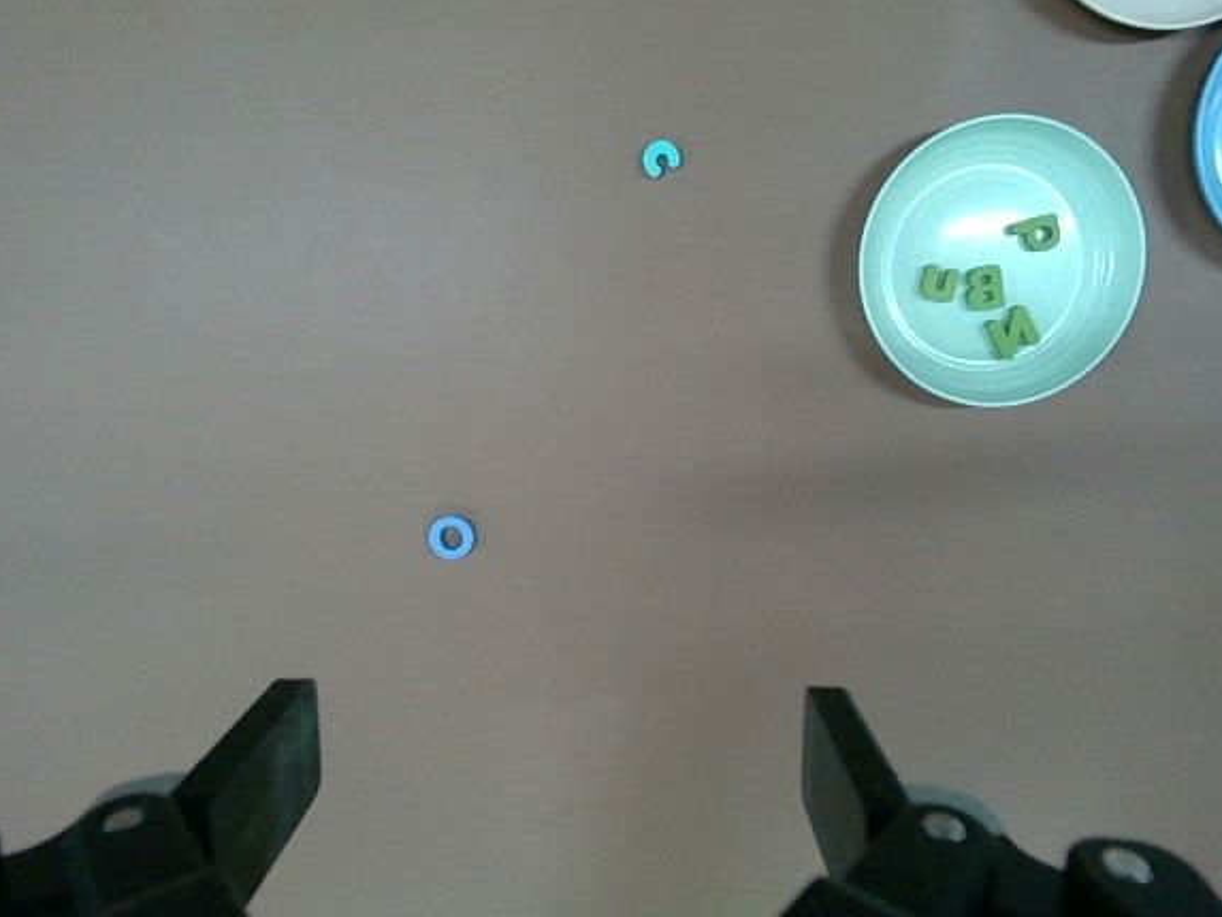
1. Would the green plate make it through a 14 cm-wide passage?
no
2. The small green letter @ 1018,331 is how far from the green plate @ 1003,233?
7.0 cm
